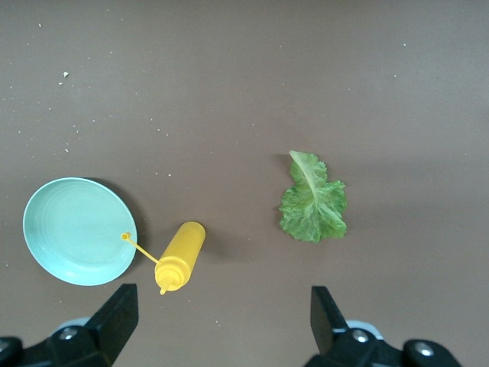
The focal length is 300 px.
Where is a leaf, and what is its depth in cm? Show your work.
Location: (313, 206)
Opposite edges: (308, 241), (323, 162)
Apparent size = √((323 - 308)² + (241 - 162)²) = 80 px
Physical size ≈ 13.8 cm
Depth = focal length × physical size / apparent size = 300 × 13.8 / 80 = 51.8 cm
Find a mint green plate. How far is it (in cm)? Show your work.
Location: (77, 219)
Opposite edges: (26, 204), (132, 257)
Apparent size = √((132 - 26)² + (257 - 204)²) = 119 px
Physical size ≈ 19.8 cm
Depth = focal length × physical size / apparent size = 300 × 19.8 / 119 = 49.9 cm
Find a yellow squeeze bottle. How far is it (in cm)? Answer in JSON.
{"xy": [173, 267], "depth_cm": 37.7}
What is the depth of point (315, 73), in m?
0.46
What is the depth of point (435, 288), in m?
0.54
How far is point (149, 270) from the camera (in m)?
0.55
